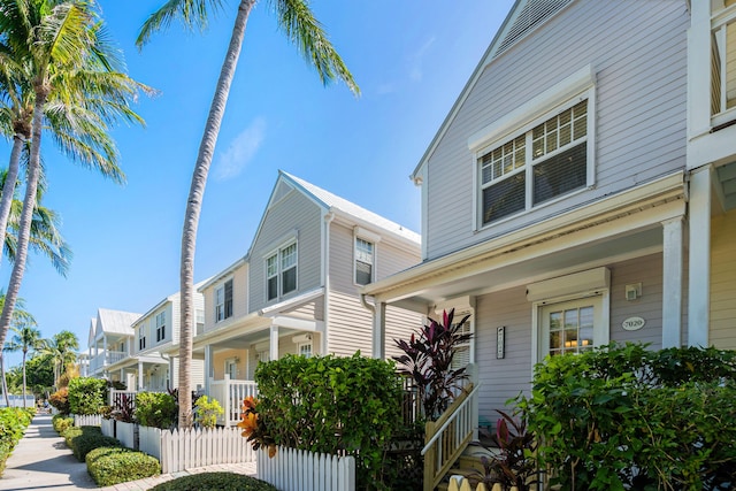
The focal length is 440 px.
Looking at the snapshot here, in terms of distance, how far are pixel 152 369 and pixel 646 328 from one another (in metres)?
31.6

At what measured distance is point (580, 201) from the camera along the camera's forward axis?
687 cm

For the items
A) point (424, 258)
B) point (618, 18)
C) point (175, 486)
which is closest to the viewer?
point (175, 486)

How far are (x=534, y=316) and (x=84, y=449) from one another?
1109 centimetres

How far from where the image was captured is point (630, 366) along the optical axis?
406cm

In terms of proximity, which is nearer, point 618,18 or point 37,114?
point 618,18

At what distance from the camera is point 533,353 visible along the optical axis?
24.5ft

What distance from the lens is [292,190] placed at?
1480 cm

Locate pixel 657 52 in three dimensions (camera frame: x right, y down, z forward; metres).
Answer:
(4.13, -2.76, 6.23)

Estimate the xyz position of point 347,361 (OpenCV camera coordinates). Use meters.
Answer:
(-0.27, 1.55, 5.83)

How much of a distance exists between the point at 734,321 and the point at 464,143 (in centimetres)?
548

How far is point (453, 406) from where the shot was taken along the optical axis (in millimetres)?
6254

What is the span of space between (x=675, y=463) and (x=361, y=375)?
3.49 metres

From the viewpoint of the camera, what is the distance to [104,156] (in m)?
16.8

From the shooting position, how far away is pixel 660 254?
240 inches

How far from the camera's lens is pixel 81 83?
13898 millimetres

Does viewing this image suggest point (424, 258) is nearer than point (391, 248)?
Yes

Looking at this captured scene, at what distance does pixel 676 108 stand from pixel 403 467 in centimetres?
624

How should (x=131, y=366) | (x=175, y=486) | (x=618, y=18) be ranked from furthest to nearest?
1. (x=131, y=366)
2. (x=618, y=18)
3. (x=175, y=486)

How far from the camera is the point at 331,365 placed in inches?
229

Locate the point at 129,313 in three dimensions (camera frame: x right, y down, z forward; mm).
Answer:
(-21033, 5981, 38438)

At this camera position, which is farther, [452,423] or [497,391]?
[497,391]

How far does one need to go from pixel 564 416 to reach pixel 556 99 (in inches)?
229
